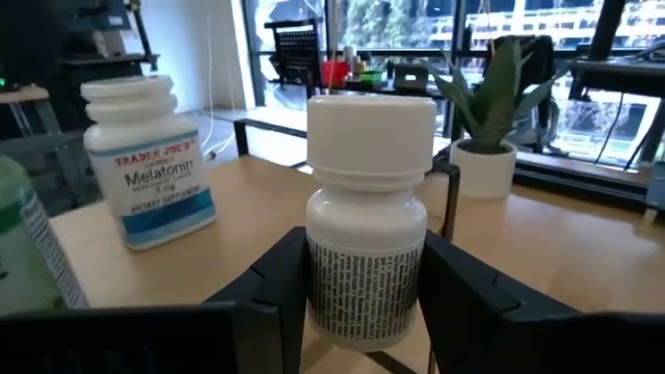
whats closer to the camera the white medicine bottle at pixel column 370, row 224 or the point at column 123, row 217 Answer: white medicine bottle at pixel column 370, row 224
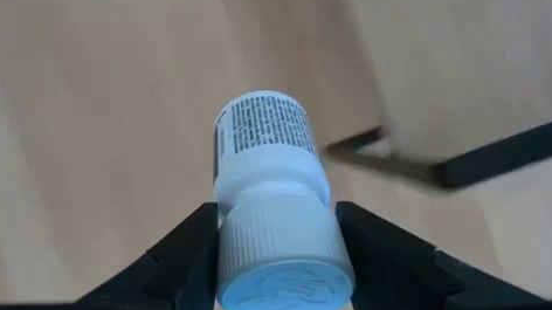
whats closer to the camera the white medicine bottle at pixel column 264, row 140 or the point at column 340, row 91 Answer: white medicine bottle at pixel column 264, row 140
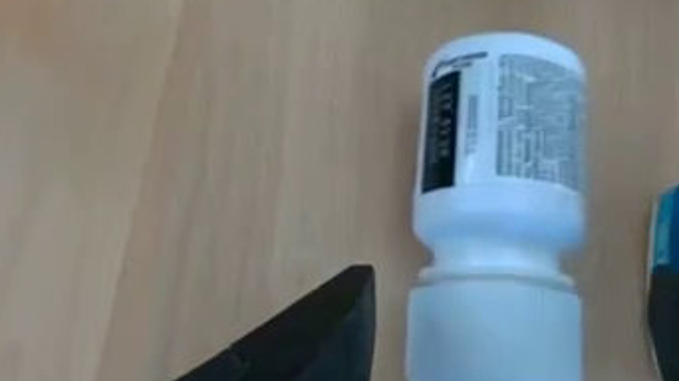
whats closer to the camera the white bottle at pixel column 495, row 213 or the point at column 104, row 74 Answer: white bottle at pixel column 495, row 213
